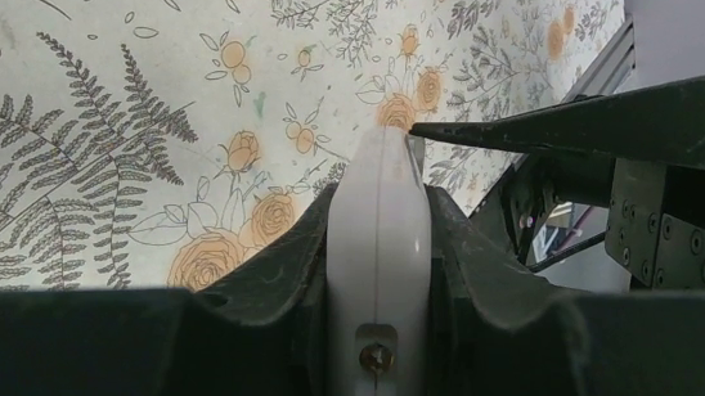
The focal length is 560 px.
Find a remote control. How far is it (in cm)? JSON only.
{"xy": [380, 239], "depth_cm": 9.1}
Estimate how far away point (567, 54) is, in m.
0.568
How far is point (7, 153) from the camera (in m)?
0.179
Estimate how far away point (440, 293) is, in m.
0.092
